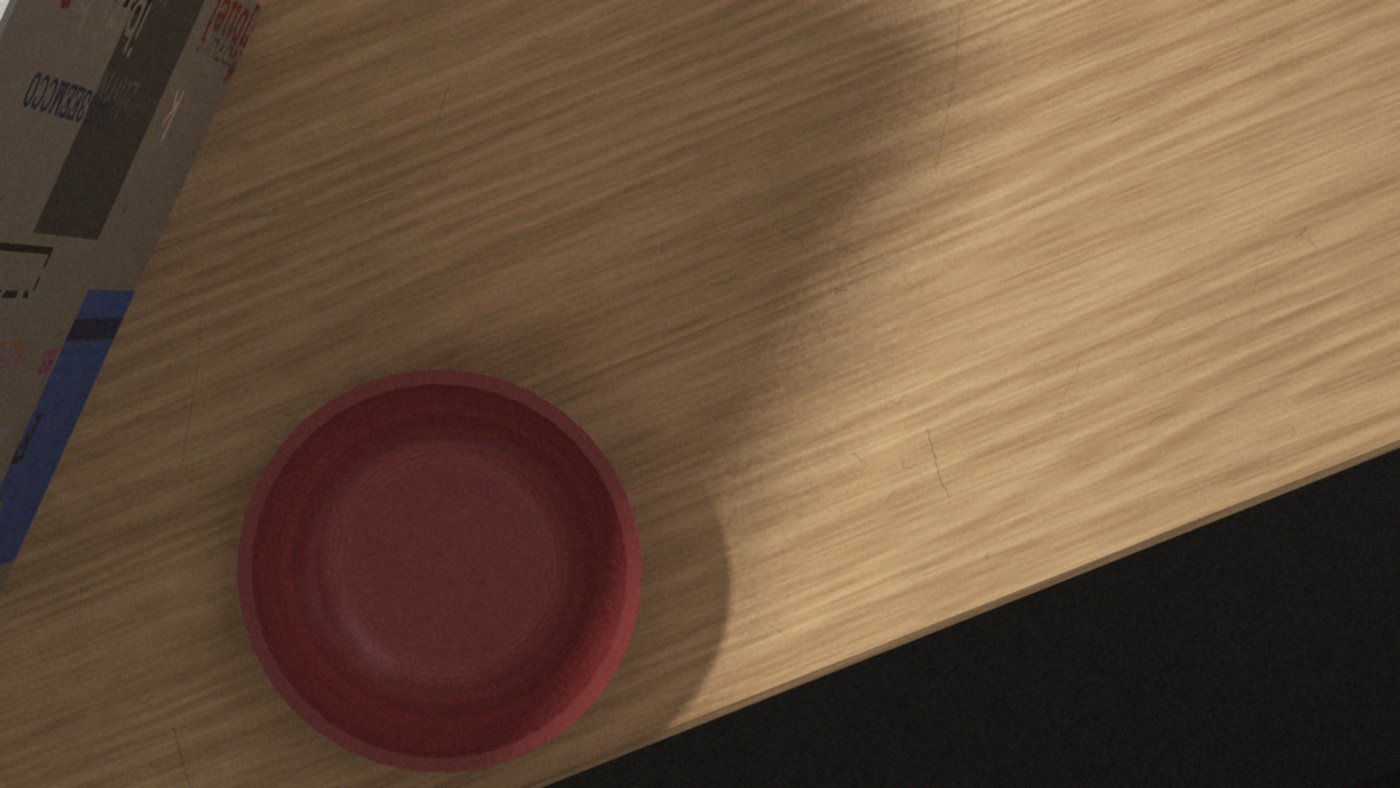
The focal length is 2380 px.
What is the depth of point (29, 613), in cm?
51.0
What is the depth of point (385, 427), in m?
0.498
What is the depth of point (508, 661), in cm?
50.5
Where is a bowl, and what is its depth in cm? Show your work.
Pixel: (439, 571)
Edge pixels: (242, 527), (636, 614)
Size in pixels = sqrt((636 - 242)**2 + (614 - 527)**2) = 403 px
Physical size ~ 8.3 cm
Depth = focal length * physical size / size in pixels = 2380 * 8.3 / 403 = 49.0 cm
